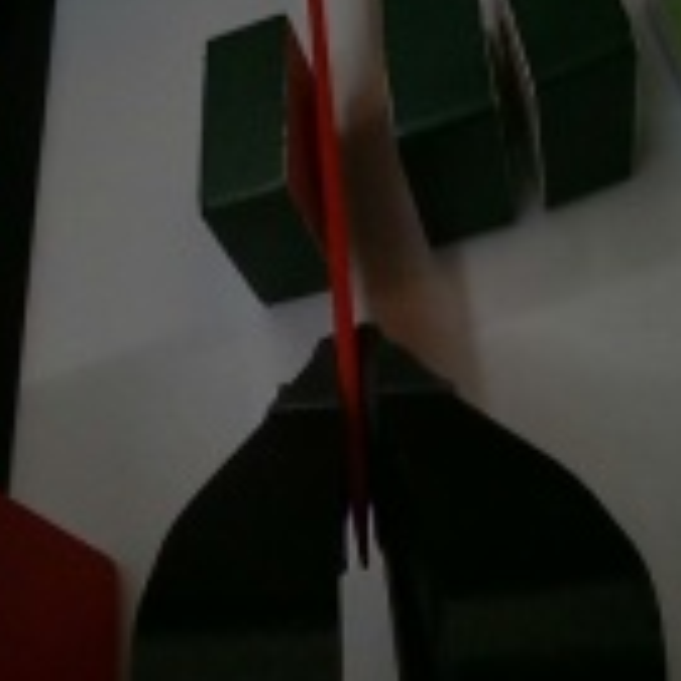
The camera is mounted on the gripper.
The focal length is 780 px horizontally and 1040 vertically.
[INFO] camera-nearest of the spot at (37, 441) and the spot at (582, 537): the spot at (582, 537)
[INFO] d_depth(the spot at (622, 88), the spot at (501, 587)): 7cm
[INFO] the spot at (582, 537) distance from the spot at (501, 587): 1cm
[INFO] farther from camera (the spot at (108, 486) vs the spot at (431, 486)): the spot at (108, 486)
[INFO] the spot at (279, 375) z-depth: 18cm
